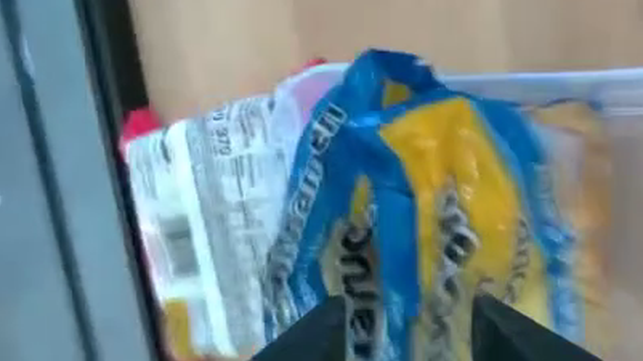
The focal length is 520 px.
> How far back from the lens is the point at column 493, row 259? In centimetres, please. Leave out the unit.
13
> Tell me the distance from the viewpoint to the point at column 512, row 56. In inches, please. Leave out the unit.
8
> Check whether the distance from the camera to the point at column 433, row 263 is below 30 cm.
yes
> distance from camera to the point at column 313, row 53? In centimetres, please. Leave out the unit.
25
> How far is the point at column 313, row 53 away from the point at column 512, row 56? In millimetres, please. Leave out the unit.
91
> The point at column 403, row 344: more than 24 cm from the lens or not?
no
